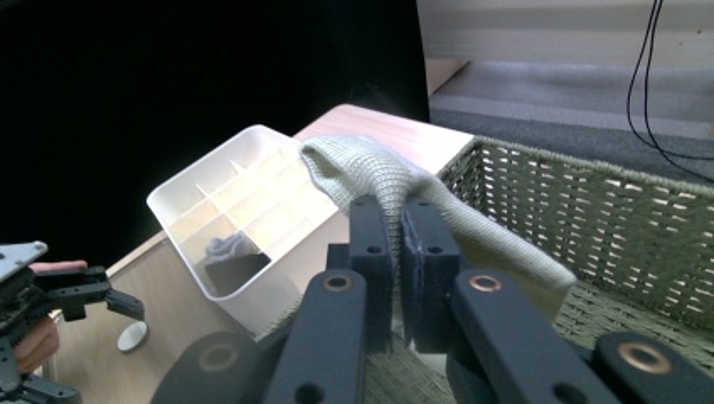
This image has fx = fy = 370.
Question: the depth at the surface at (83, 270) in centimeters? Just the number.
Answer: 36.9

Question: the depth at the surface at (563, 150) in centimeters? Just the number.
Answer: 138.7

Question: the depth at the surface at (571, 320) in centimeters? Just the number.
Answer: 28.5

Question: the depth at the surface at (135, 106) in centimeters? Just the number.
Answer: 112.6

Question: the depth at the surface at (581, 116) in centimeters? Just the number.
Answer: 148.1

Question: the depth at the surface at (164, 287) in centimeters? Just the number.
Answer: 47.5

